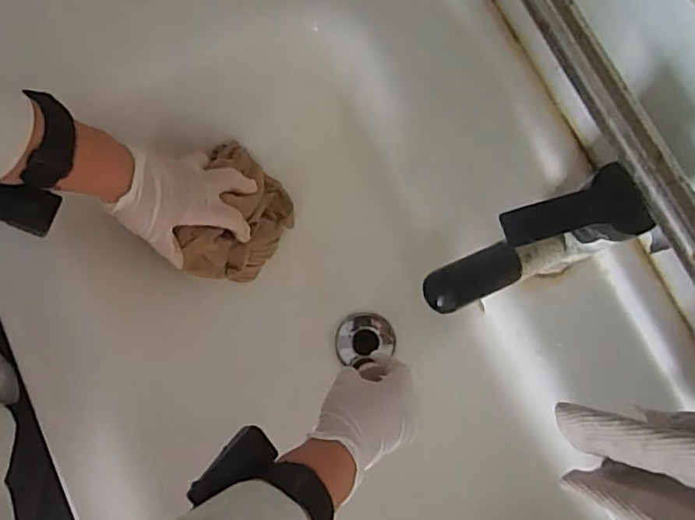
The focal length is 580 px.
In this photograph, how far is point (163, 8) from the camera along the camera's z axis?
0.563 metres

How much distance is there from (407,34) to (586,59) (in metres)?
0.313

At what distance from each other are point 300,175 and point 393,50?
0.158m

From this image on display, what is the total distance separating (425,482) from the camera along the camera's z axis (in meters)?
0.584

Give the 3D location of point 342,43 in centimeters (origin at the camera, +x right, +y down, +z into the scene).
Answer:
(-0.5, -20.5, 55.0)

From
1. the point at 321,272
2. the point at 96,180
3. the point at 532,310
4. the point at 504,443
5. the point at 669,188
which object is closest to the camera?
the point at 669,188

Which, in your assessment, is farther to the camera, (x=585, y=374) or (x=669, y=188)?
(x=585, y=374)

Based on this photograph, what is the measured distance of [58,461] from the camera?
17.59 inches

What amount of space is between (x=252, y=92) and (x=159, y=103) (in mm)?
99

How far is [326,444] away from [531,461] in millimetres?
235

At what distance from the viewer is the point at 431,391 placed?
606 millimetres

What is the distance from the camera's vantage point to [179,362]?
0.580 metres

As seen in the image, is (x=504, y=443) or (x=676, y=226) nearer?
(x=676, y=226)

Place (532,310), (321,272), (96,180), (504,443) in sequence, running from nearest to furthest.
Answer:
(96,180)
(532,310)
(504,443)
(321,272)

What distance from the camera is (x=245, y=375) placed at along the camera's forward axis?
0.593 m

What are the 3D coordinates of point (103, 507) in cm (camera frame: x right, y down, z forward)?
(-18.6, 18.9, 44.0)

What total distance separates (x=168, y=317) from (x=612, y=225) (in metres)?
0.436

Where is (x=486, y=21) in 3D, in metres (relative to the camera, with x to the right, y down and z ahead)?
(0.124, -0.212, 0.515)

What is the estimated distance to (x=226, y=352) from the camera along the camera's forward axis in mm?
600

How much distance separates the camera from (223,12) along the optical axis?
559mm

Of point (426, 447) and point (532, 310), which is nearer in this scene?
point (532, 310)

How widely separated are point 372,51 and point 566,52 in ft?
1.049

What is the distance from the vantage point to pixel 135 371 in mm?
560
